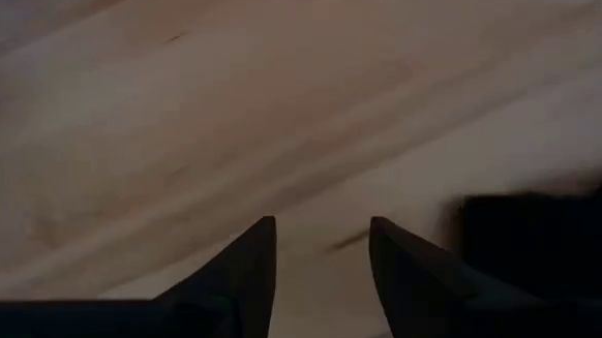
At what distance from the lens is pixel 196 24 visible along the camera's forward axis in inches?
5.71

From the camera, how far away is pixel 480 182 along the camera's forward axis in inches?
5.36

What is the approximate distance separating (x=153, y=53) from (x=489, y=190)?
0.499ft

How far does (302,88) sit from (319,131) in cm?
2.0

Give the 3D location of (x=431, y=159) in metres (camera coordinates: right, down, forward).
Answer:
(0.054, -0.004, 0.137)

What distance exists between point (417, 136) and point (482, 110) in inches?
1.17

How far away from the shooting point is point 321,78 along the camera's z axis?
0.142m

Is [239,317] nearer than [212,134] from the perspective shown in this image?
Yes

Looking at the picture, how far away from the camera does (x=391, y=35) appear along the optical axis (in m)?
0.144

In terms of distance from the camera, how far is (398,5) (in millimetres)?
145

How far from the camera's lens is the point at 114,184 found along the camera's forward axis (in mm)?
137

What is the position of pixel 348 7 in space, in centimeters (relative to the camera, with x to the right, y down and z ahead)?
(2.0, -6.9, 14.5)

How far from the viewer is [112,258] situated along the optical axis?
134mm

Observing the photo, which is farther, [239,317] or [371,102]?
[371,102]

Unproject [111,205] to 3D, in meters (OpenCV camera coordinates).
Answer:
(-0.078, 0.015, 0.136)

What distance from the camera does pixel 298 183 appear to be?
13.7 centimetres

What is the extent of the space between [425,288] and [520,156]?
99mm

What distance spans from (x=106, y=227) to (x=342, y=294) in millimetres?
100

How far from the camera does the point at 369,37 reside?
144mm

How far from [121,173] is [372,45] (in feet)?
0.388
